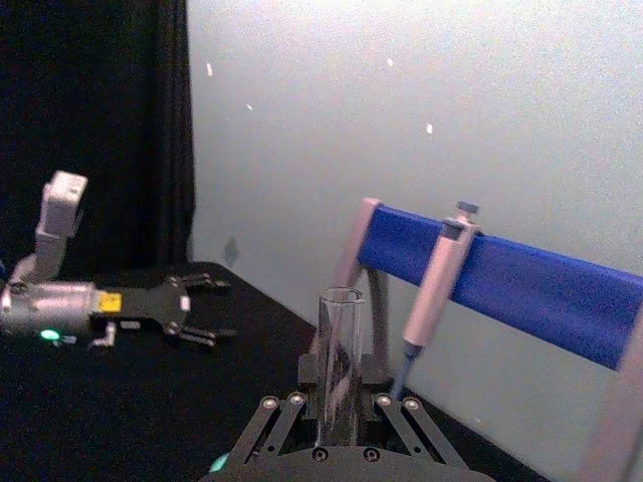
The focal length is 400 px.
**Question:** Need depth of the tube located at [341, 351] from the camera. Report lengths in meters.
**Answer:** Roughly 0.140 m from the viewpoint.

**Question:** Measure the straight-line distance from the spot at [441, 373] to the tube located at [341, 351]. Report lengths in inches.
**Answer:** About 17.5 in, straight-line.

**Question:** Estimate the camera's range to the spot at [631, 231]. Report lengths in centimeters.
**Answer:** I'd say 36.1 cm.

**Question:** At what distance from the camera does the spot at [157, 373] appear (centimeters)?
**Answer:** Looks like 54.7 cm.

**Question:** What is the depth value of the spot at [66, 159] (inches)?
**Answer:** Its depth is about 34.0 in.

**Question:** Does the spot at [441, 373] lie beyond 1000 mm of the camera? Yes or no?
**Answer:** No.

